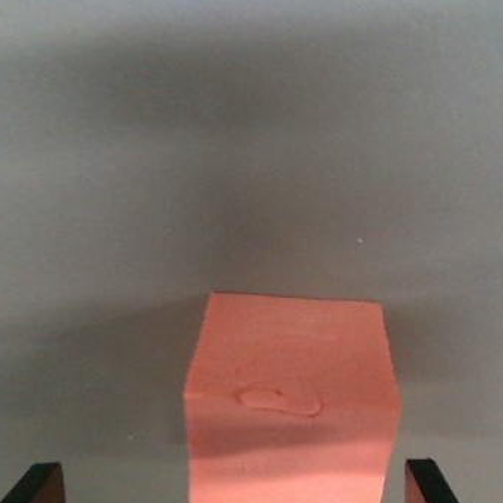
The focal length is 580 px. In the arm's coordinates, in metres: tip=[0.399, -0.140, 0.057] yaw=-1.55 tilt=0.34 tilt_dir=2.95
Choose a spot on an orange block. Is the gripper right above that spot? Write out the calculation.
Orange block: at (286, 419)
Where the gripper would land: (240, 452)
Error right in the picture ≈ 0.014 m
Error up in the picture ≈ 0.014 m
Picture right, in the arm's axes = (cos(yaw), sin(yaw)) = (cos(-1.55), sin(-1.55)) = (0.021, -1.000)
Picture up, in the arm's axes = (-sin(yaw), cos(yaw)) = (1.000, 0.021)
Move = error right × picture right + error up × picture up = 0.014 × (0.021, -1.000) + 0.014 × (1.000, 0.021) = (0.014, -0.014) m
Target = tip + move = (0.399, -0.140) + (0.014, -0.014) = (0.413, -0.154) m
Distance to move = √(0.014² + (-0.014)²) = 0.01980 m
Lined up (within 0.02 m)? 0.01980 < 0.02, so yes
